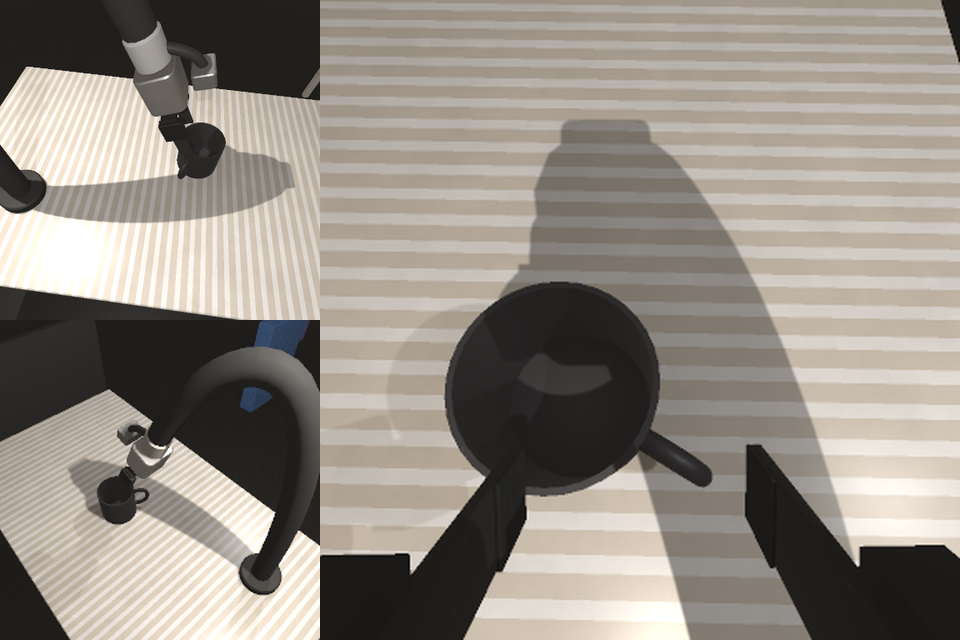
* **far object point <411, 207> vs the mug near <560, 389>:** point <411, 207>
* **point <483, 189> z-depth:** 30.3 cm
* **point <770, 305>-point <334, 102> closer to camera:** point <770, 305>
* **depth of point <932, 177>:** 30.5 cm
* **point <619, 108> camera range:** 32.7 cm
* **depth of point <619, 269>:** 28.3 cm
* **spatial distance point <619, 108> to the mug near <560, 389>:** 22.5 cm
